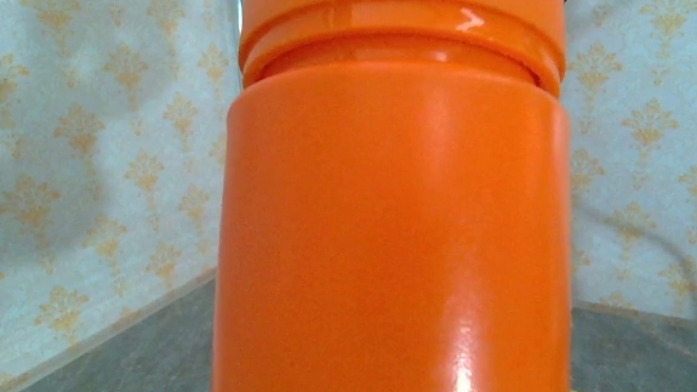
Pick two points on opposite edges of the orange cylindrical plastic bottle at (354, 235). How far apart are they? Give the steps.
Physical span ≈ 4.6 cm
Endpoints: (222, 235), (569, 235)
Span in the image = 569 − 222 = 347 px
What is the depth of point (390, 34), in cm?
5.6
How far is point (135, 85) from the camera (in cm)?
56.8
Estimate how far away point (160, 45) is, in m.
0.591
